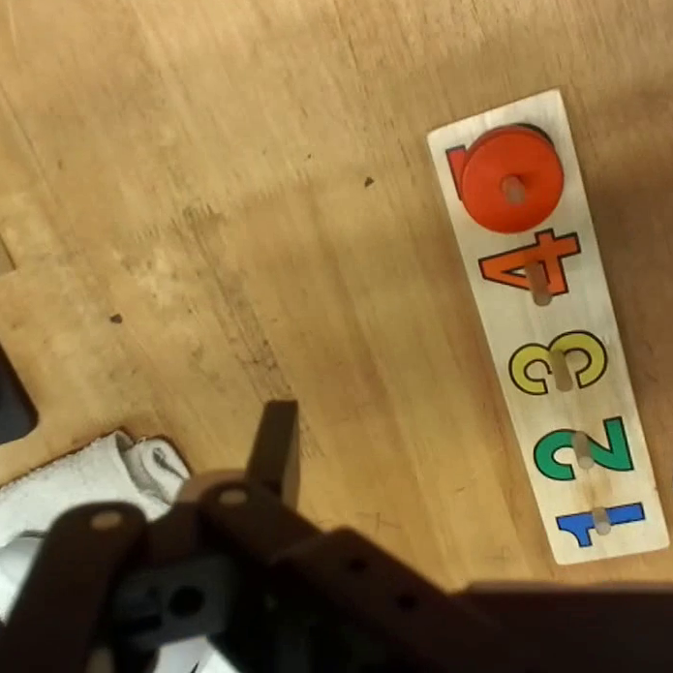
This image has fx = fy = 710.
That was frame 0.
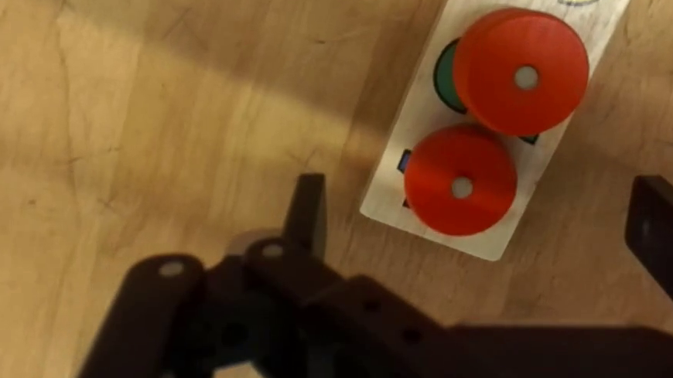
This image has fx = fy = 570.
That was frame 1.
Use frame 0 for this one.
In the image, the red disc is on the right.
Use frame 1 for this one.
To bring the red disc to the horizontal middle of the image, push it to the left.
